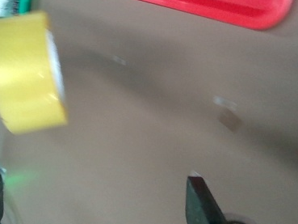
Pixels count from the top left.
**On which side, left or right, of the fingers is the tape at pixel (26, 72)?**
left

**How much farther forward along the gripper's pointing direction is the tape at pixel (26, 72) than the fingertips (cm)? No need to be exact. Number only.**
13

